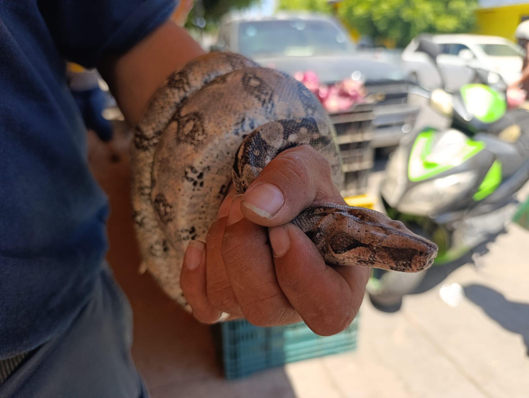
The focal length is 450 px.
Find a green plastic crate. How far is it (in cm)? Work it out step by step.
Location: (274, 345)
Opposite edges: (217, 349), (356, 339)
Apparent size = √((356 − 217)² + (349 − 339)²) = 139 px
Actual size ≈ 33.9 cm
Distance from the camera = focal length × actual size ÷ apparent size = 450 × 33.9 ÷ 139 = 109.7 cm
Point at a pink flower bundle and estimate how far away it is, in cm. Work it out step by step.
Location: (334, 91)
Opposite edges: (294, 77), (363, 101)
Apparent size = √((363 − 294)² + (101 − 77)²) = 73 px
Actual size ≈ 23.4 cm
Distance from the camera = focal length × actual size ÷ apparent size = 450 × 23.4 ÷ 73 = 144.2 cm
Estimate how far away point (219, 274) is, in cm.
53.7
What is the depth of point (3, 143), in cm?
55.9
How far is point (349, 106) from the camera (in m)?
1.446
